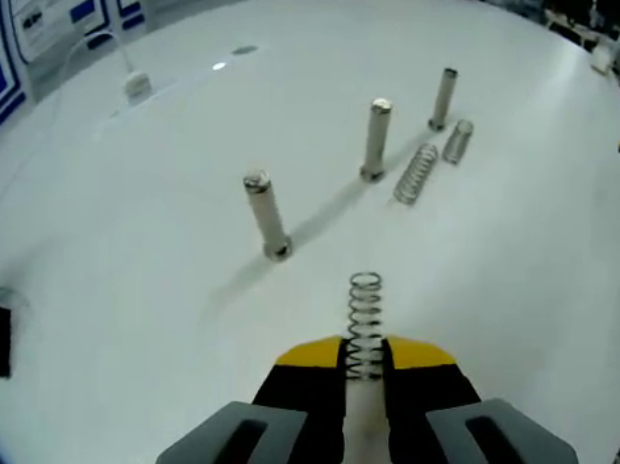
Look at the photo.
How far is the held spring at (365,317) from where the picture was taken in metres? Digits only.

0.135

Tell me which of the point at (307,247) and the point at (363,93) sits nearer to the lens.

point at (307,247)

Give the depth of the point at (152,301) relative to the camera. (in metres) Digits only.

0.146

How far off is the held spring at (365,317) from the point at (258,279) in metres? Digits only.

0.060

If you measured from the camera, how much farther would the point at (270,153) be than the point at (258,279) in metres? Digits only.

0.057

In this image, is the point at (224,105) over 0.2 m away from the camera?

yes

